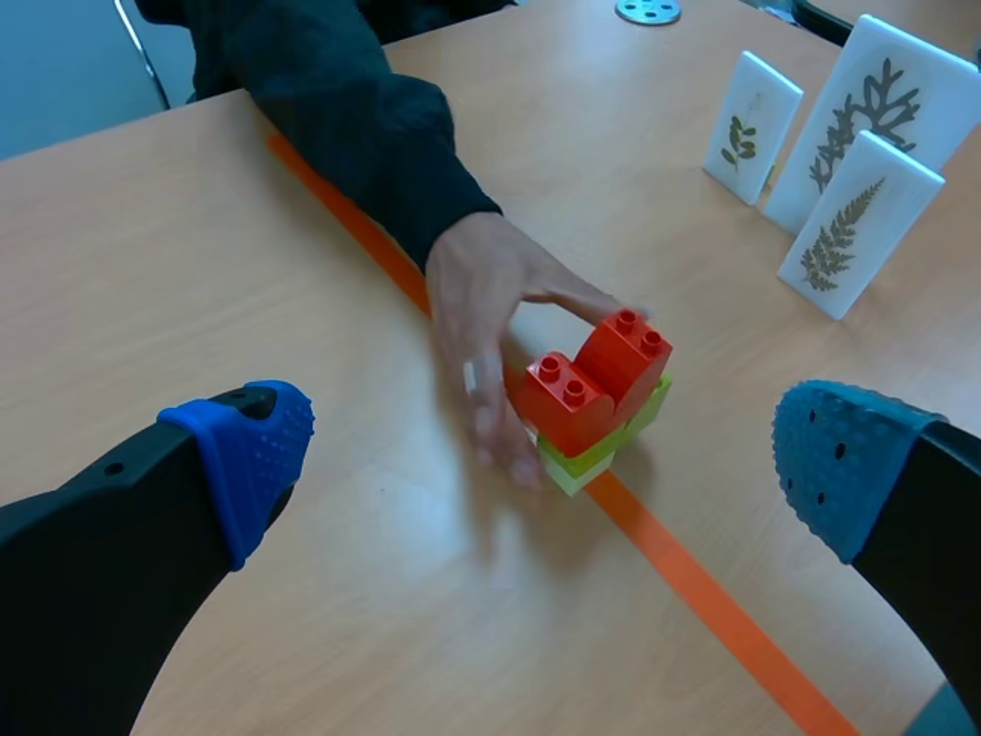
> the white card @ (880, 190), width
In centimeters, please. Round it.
5 cm
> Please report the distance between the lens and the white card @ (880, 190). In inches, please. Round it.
14 in
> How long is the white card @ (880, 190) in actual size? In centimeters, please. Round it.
11 cm
